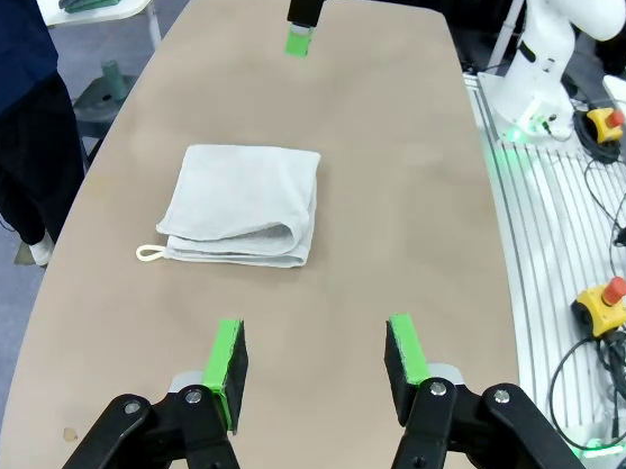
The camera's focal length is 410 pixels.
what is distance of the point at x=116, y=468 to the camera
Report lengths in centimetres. Looks like 7.8 centimetres.
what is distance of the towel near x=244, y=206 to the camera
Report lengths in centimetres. Looks like 51.8 centimetres.
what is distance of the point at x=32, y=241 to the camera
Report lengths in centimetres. Looks like 125.4 centimetres.
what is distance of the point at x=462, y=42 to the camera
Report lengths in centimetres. Looks like 230.7 centimetres.
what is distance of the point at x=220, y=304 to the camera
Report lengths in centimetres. Looks like 45.1 centimetres.
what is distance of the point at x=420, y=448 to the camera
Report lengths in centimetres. Looks like 8.0 centimetres.
